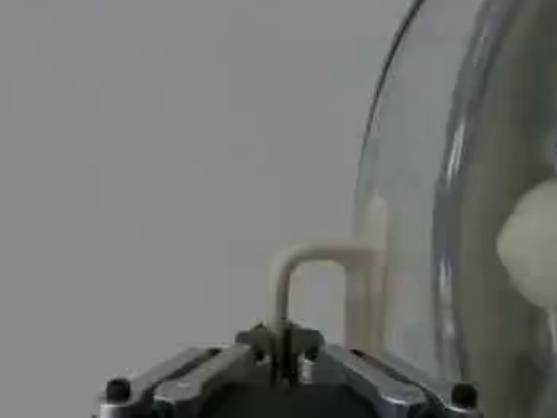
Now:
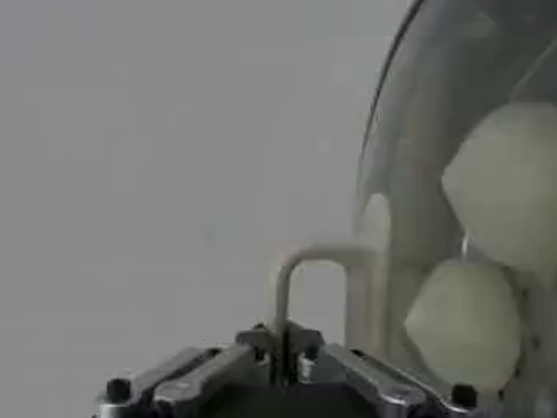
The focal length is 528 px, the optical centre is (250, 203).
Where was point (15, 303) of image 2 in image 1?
[83, 244]
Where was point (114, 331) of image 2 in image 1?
[178, 276]
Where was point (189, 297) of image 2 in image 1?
[253, 246]
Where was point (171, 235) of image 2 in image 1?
[239, 183]
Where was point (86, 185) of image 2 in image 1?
[158, 130]
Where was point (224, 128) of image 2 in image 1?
[296, 77]
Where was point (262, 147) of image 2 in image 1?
[334, 98]
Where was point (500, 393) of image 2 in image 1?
out of view
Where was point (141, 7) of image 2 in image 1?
out of view
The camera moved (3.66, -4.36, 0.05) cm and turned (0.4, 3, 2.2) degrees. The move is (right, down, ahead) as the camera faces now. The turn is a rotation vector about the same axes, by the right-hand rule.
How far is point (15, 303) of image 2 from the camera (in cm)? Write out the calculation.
Same point in image 1: (83, 244)
Lens distortion: small
Corrected for the turn = (83, 244) rotated by (-0.4, -3, -2.2) degrees = (54, 256)
Disparity in y = 256 - 303 = -47 px
Pixels from centre = 256 - 203 = 53 px
Depth = (focal length × move down - pixels from centre × move ahead) / disparity = (528 × (-4.36) - 53 × 0.05) / (-47) = (-2302.08 - 2.65) / (-47) = -2304.73 / (-47) = 49.0 cm
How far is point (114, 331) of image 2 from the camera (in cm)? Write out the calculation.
Same point in image 1: (178, 276)
Lens distortion: small
Corrected for the turn = (178, 276) rotated by (-0.4, -3, -2.2) degrees = (152, 284)
Disparity in y = 284 - 331 = -47 px
Pixels from centre = 284 - 203 = 81 px
Depth = (focal length × move down - pixels from centre × move ahead) / disparity = (528 × (-4.36) - 81 × 0.05) / (-47) = (-2302.08 - 4.05) / (-47) = -2306.13 / (-47) = 49.1 cm
